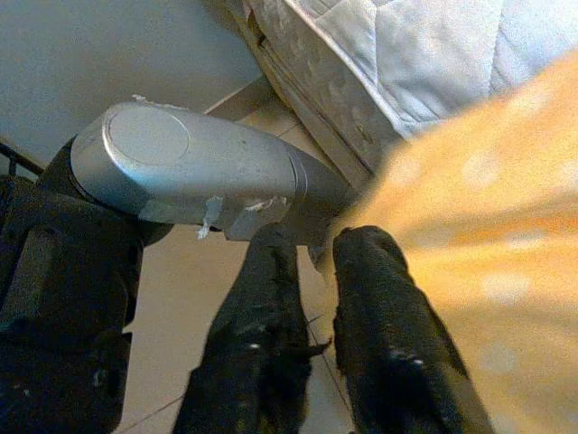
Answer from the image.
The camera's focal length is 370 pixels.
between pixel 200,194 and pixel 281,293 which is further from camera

pixel 200,194

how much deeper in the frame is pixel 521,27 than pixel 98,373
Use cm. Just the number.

4.0

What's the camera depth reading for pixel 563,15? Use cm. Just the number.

19.7

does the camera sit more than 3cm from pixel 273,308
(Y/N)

Y

